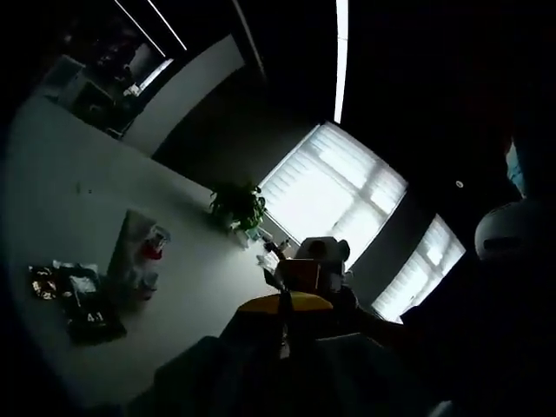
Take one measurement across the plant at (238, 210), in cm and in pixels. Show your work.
True span ≈ 27.0 cm
Opposite edges: (238, 186), (238, 228)
Span in the image = 228 - 186 = 42 px
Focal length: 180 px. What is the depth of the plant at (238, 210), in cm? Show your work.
Depth = focal length × true span / span in the image = 180 × 27.0 / 42 = 115.7 cm
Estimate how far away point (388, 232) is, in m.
2.243
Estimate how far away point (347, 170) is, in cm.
256.3
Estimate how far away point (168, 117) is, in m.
2.237
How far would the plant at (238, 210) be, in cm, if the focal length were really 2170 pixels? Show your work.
Depth = focal length × true span / span in the image = 2170 × 27.0 / 42 = 1395.0 cm
